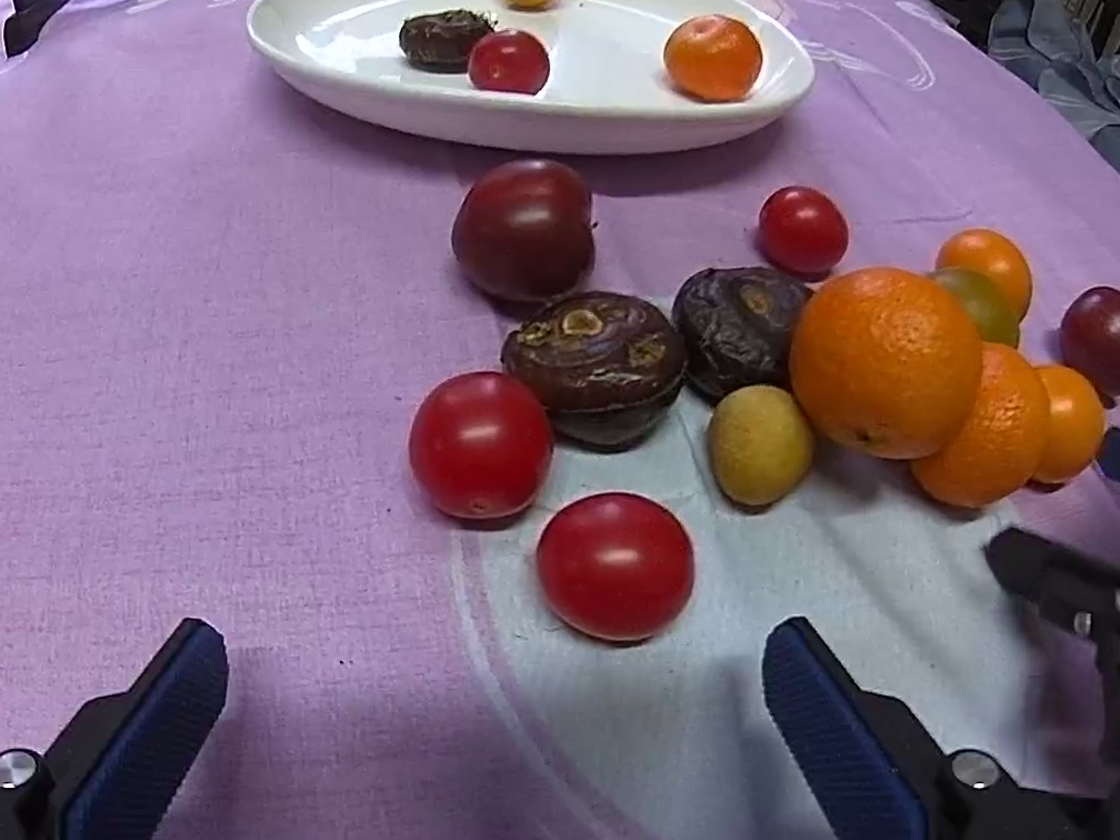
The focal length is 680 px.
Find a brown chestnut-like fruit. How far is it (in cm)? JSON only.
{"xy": [599, 358], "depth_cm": 15.1}
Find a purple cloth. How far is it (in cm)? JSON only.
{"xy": [80, 353], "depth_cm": 16.9}
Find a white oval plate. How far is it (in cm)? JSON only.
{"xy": [327, 27], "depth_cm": 28.8}
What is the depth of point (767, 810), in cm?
11.2
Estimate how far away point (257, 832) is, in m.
0.106
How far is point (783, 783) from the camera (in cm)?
11.5
